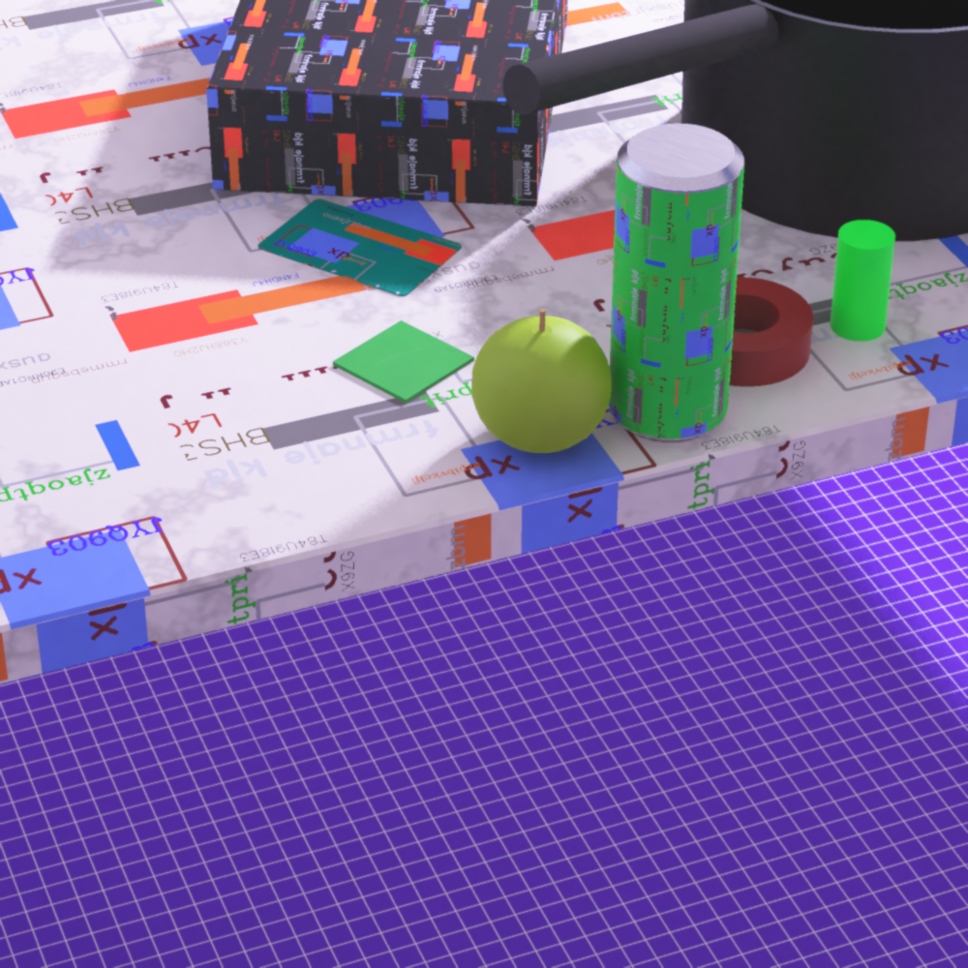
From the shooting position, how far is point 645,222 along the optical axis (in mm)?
1138

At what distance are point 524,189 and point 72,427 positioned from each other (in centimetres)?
27.7

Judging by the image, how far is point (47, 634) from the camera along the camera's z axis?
1.113 m

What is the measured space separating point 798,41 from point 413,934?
93.3 centimetres

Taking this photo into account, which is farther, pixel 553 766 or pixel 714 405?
pixel 553 766

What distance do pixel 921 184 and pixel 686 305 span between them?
0.216 meters

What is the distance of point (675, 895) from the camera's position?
6.741 ft

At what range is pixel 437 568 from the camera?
1.173 metres

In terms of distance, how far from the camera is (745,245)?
4.385 feet

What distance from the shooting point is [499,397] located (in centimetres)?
116.8

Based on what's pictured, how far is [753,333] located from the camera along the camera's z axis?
1.240 m

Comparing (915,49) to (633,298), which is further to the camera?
(915,49)

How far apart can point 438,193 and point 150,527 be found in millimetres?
290

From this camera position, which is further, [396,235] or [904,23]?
[904,23]

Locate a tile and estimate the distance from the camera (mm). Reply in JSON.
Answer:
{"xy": [403, 361], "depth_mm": 1252}

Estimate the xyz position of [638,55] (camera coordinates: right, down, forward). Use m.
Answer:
(0.069, -0.190, 1.220)

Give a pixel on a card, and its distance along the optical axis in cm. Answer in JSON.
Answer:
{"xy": [360, 247], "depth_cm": 133.3}

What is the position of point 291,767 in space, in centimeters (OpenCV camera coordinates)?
(-15.2, 22.4, 216.7)

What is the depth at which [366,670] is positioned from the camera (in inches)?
89.03
